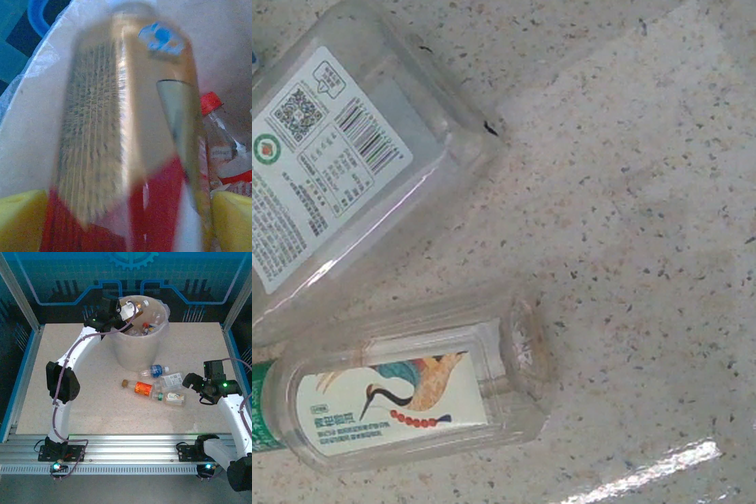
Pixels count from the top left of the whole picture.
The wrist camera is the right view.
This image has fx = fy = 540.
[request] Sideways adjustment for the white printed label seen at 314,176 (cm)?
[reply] Left by 7.2 cm
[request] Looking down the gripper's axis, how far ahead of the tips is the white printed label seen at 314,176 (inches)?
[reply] Approx. 5.0 in
